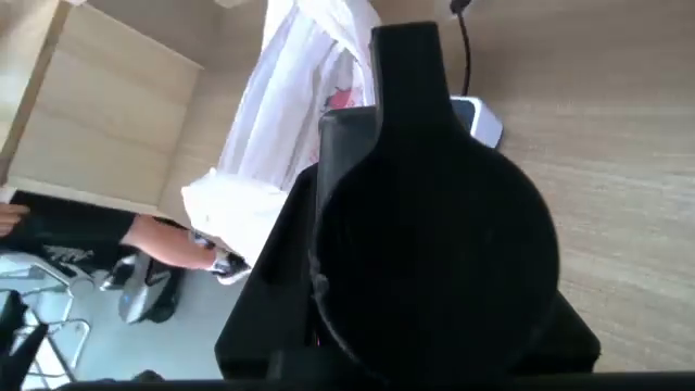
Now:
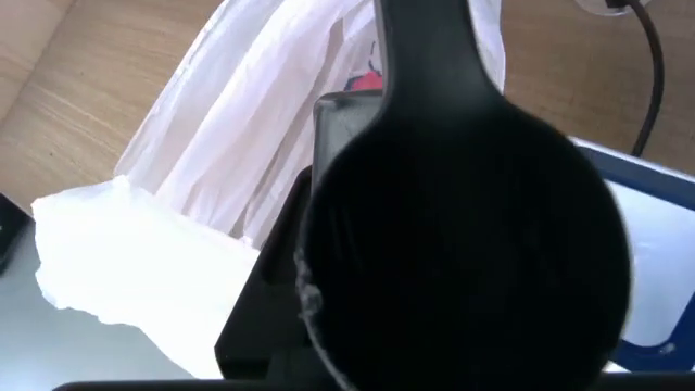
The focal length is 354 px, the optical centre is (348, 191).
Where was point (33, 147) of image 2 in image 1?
[178, 184]
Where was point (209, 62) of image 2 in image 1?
[250, 107]
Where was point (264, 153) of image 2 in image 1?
[287, 150]
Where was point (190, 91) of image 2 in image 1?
[244, 124]
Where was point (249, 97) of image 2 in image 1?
[272, 120]
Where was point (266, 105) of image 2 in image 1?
[282, 123]
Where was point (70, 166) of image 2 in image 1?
hidden
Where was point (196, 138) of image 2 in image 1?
[249, 146]
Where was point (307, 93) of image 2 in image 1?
[306, 113]
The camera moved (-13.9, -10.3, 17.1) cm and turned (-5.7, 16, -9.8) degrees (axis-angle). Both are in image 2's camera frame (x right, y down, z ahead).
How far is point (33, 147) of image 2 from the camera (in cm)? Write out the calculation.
In image 1: (178, 184)
Lens distortion: too large to triangulate
Estimated depth ≈ 42.2 cm
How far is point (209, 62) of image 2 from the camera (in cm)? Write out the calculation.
In image 1: (250, 107)
Lens distortion: small
Without the rotation = (250, 107) rotated by (5.7, -16, 9.8) degrees = (149, 28)
Shift in x = 149 - 209 = -60 px
Pixels from centre = 149 - 348 = -199 px
Depth = (focal length * move right - pixels from centre * move ahead) / shift = (354 * (-13.9) - (-199) * 17.1) / (-60) = (-4920.6 - (-3402.9)) / (-60) = -1517.7 / (-60) = 25.3 cm
